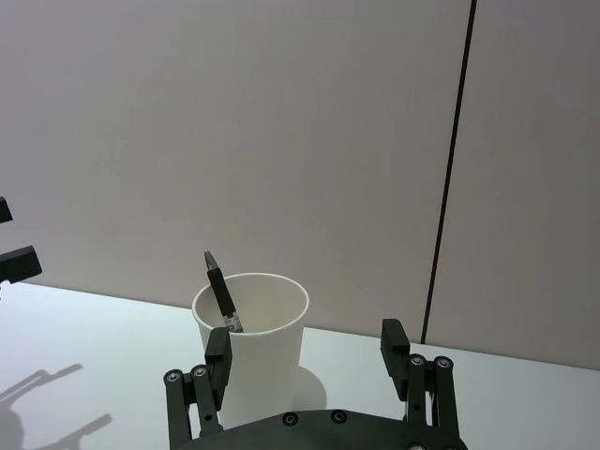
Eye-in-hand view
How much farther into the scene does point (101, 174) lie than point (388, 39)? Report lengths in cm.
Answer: About 12.1 cm further away.
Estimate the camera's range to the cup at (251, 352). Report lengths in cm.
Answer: Somewhere near 24.8 cm.
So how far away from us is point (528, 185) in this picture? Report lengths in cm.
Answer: Around 33.0 cm.
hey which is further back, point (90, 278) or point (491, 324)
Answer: point (90, 278)
